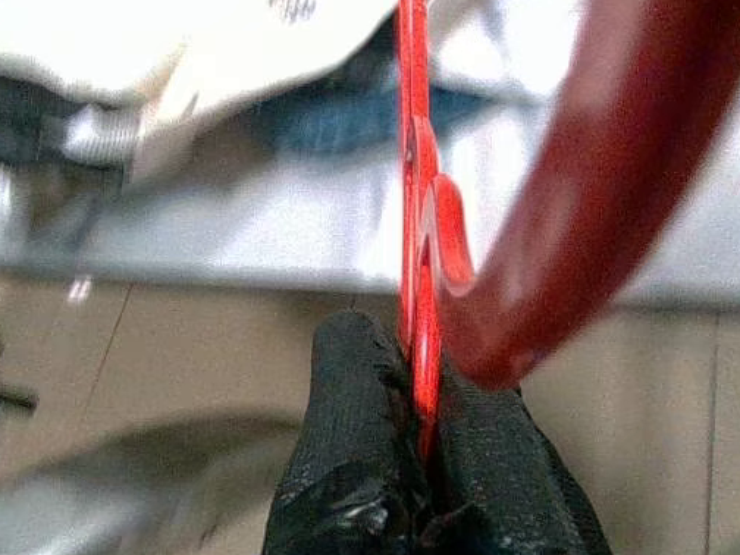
Q: So how far is point (x=282, y=99) from point (x=77, y=535)?
1) 48 cm
2) 32 cm
3) 73 cm
A: 2)
Q: Report the point-to-point distance between point (x=99, y=262) and point (x=577, y=312).
1) 25 cm
2) 38 cm
3) 56 cm
A: 1)
Q: Give the depth of point (x=267, y=28) relative to the camera.
1) 92 cm
2) 23 cm
3) 184 cm
4) 46 cm
A: 2)
Q: Estimate the real-world distance between point (x=563, y=501) and point (x=267, y=28).
1) 13 cm
2) 21 cm
3) 34 cm
4) 54 cm
A: 2)
Q: How far away does point (x=282, y=99) sit from the point where this was shot?
1) 13 cm
2) 24 cm
A: 2)
